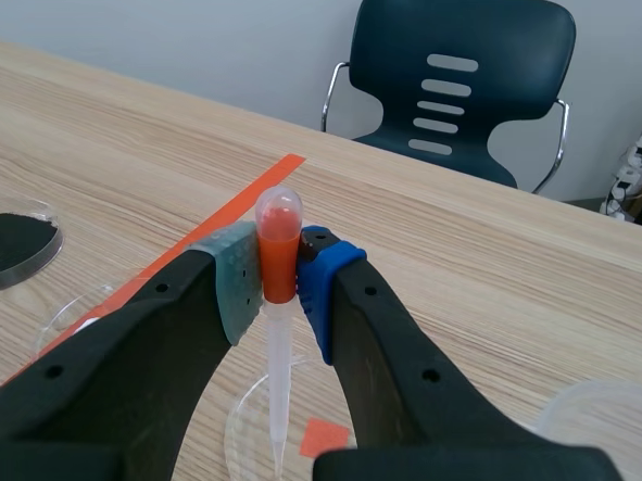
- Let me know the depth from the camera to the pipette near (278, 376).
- Roughly 135 mm.
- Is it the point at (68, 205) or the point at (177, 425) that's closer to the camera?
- The point at (177, 425), by the look of it.
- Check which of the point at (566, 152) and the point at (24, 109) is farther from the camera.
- The point at (566, 152).
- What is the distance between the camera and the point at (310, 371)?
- Estimated at 237 mm.
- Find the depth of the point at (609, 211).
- Looks like 1485 mm.
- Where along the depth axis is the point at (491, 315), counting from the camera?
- 281 mm or so.
